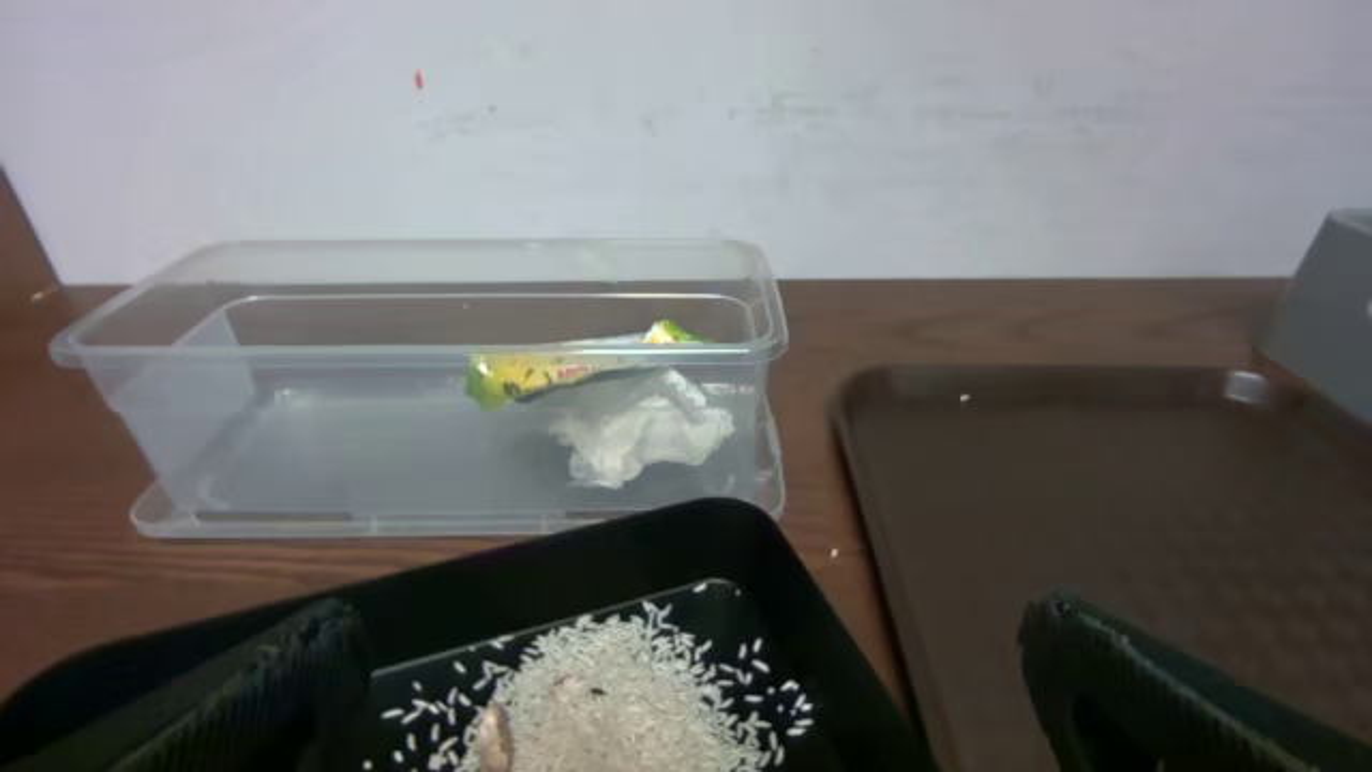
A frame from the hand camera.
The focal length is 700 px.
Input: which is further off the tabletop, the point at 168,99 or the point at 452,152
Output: The point at 168,99
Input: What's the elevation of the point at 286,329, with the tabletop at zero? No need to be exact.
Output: ~46 mm
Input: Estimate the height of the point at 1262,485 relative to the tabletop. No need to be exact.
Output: ~0 mm
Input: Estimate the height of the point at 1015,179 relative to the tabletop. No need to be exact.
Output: ~85 mm
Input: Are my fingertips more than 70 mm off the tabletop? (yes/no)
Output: Yes
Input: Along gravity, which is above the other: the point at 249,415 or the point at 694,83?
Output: The point at 694,83
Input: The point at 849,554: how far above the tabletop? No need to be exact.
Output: ~0 mm
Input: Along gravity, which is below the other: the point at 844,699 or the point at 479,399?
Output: The point at 844,699
